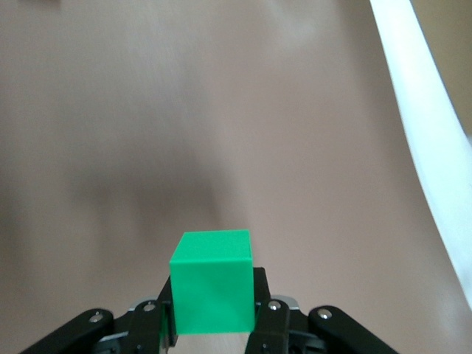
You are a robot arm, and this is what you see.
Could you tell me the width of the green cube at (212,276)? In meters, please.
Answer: 0.034
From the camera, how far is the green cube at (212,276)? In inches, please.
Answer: 4.6
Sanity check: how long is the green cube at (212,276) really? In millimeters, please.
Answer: 50
